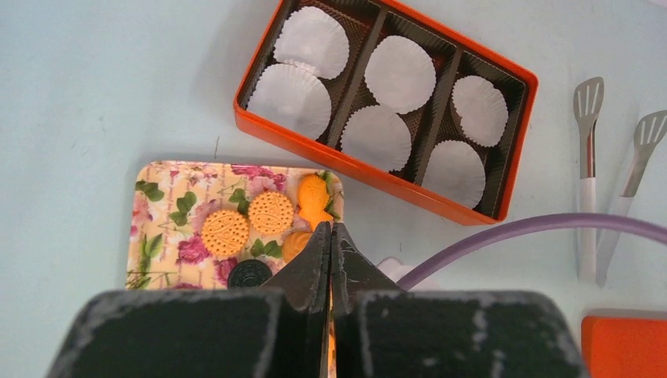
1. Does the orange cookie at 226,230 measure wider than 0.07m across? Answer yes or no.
No.
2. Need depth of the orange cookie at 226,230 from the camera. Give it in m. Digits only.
0.351
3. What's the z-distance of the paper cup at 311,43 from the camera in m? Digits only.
0.411
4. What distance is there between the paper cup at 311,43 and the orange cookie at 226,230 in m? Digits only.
0.243
